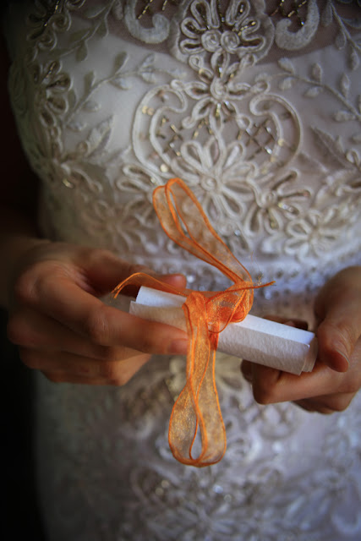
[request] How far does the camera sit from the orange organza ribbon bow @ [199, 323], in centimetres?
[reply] 28.1
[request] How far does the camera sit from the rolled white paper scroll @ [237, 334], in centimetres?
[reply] 28.8
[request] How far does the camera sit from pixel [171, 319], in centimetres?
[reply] 29.0
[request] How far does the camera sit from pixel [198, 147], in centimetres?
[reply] 35.2
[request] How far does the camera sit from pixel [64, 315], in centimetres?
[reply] 30.3
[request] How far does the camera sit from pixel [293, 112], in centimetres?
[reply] 33.8
